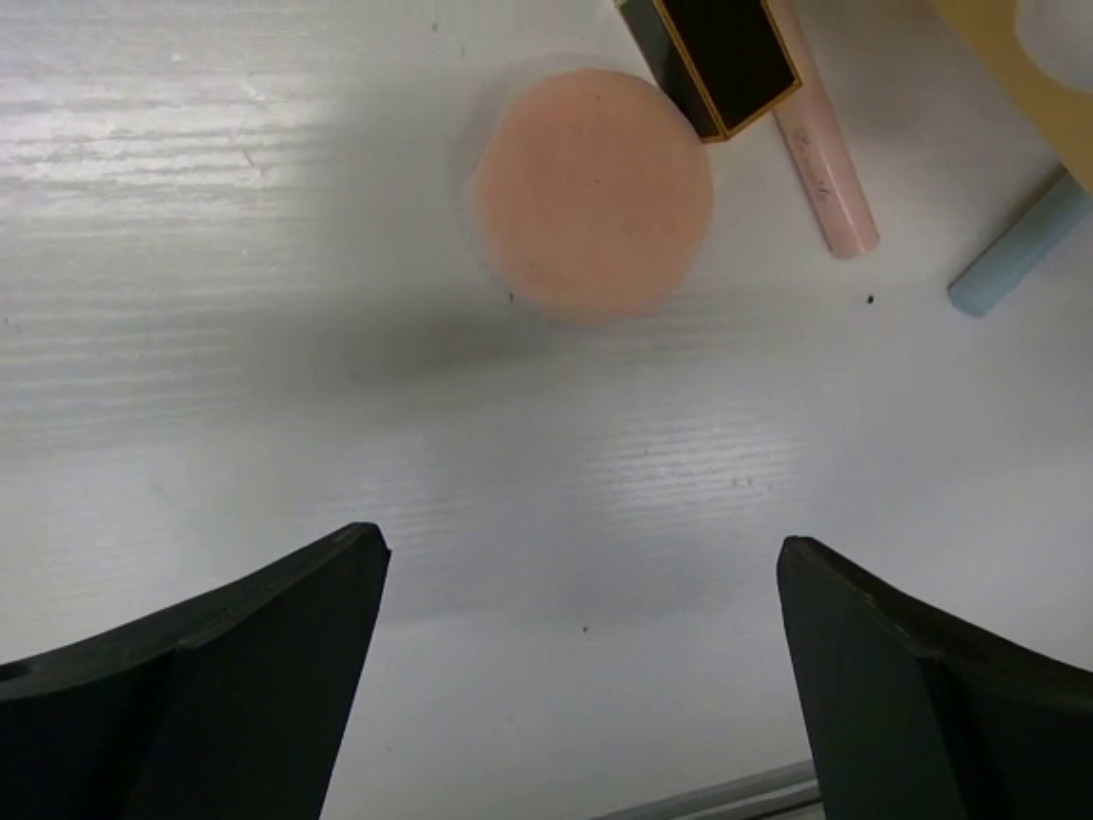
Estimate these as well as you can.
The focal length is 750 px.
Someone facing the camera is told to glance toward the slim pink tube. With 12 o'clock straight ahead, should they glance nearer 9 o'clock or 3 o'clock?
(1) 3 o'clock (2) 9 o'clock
2
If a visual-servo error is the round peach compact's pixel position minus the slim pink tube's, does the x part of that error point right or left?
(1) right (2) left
2
